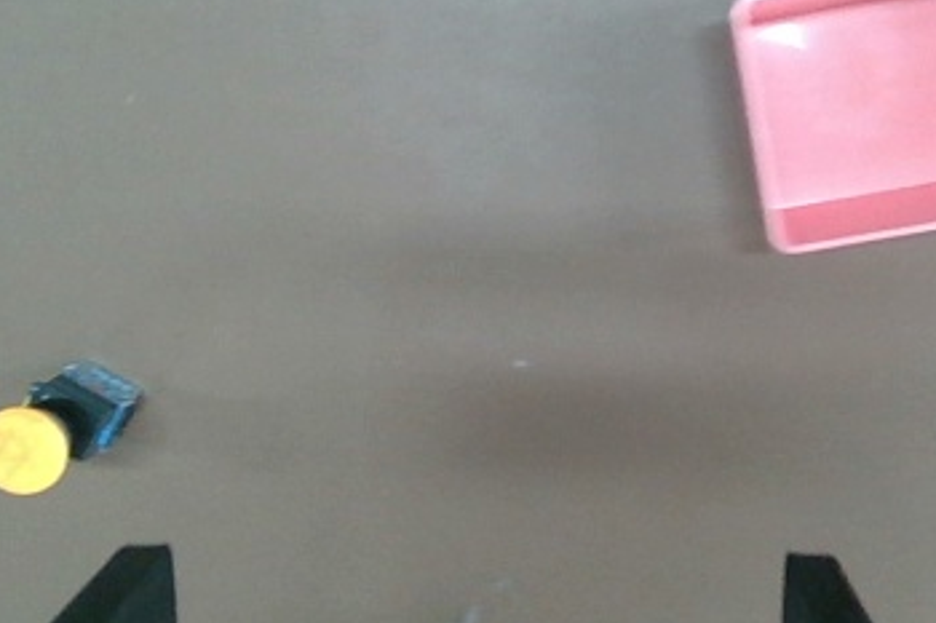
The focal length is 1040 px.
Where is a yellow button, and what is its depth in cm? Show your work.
Location: (25, 439)
Edges: (22, 407), (22, 493)
Size in pixels = 493 − 407 = 86 px
Real size ≈ 3.7 cm
Distance from the camera = focal length × real size / size in pixels = 1040 × 3.7 / 86 = 44.7 cm
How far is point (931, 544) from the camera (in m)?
0.514
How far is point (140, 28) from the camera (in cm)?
50.1
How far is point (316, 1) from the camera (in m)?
0.496
